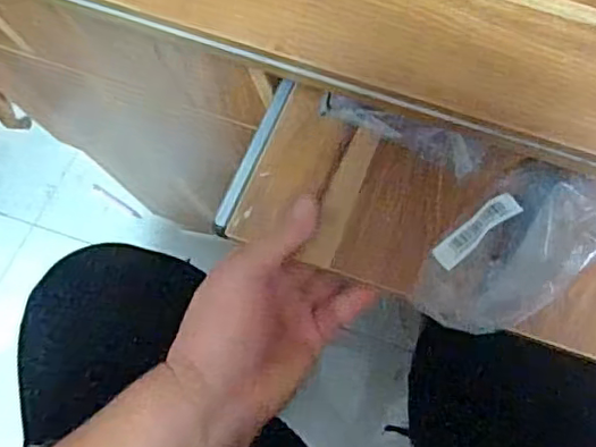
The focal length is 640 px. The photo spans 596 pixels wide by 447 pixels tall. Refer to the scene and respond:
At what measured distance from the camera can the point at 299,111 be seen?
40.7cm

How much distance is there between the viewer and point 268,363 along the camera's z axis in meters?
0.357

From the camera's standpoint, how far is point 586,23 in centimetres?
29.0

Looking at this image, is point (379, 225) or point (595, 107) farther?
point (379, 225)

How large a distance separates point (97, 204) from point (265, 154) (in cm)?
81.9

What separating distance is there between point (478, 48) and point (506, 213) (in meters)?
0.100

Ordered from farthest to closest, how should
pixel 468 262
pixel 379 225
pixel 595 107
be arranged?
1. pixel 379 225
2. pixel 468 262
3. pixel 595 107

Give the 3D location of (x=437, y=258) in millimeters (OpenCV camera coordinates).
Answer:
(78, 19, 346)

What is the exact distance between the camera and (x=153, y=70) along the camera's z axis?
3.571 feet

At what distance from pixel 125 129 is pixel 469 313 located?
2.950ft

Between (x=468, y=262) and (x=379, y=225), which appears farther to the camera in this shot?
(x=379, y=225)

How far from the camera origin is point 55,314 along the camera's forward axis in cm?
57.5

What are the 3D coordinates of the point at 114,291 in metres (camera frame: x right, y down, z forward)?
(-0.145, 0.052, 0.586)

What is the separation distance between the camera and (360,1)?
0.314m

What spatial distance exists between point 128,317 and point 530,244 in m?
0.367

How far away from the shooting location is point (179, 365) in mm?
343

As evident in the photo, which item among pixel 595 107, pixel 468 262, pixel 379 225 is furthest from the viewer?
pixel 379 225

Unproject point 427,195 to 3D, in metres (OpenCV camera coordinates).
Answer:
(0.080, -0.017, 0.382)

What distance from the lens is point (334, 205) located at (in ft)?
1.266

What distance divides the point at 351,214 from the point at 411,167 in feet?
0.157

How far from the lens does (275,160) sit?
40.0 centimetres

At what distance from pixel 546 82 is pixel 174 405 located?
0.779 ft
